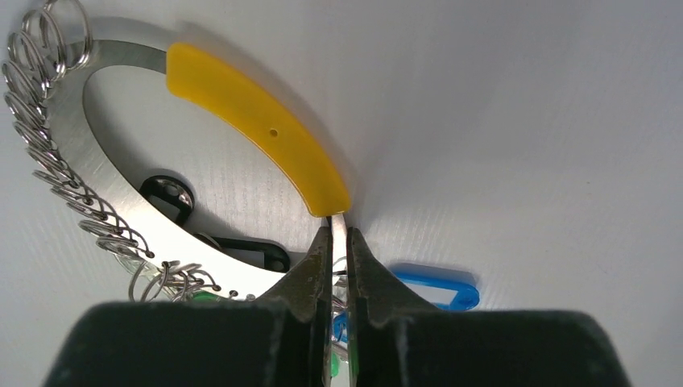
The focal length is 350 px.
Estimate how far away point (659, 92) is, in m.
0.113
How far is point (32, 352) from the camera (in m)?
0.218
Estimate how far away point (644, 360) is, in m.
0.188
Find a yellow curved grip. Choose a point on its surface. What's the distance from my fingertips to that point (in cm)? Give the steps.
Where the fingertips would meet: at (340, 234), depth ≈ 14.9 cm
Yellow curved grip: at (202, 80), depth ≈ 11.4 cm
Forward = object depth − fingertip depth = 11.4 − 14.9 = -3.5 cm
Right of the fingertips ≈ -4.5 cm
Down from the fingertips ≈ -5.5 cm
Total distance = √(forward² + right² + down²) = √((-3.5)² + (-4.5)² + (-5.5)²) = 7.9 cm
